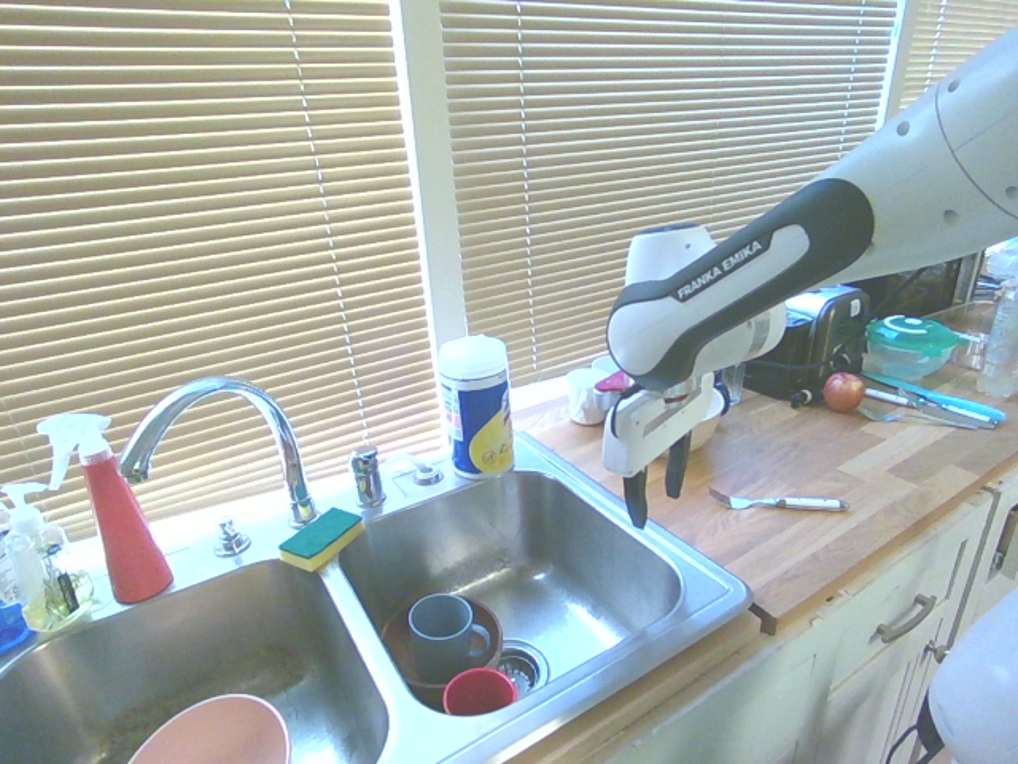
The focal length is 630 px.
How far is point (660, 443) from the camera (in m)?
0.719
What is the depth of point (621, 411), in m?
0.664
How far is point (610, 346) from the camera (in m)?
0.581
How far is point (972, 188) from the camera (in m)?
0.367
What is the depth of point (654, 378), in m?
0.553
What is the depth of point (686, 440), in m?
0.788
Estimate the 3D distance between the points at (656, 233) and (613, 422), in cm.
19.9
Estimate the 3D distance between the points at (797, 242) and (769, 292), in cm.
3.9
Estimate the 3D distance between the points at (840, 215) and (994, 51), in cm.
11.2
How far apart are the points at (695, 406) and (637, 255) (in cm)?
22.3
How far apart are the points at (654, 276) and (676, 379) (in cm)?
14.0
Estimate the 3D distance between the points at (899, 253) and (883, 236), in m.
0.018
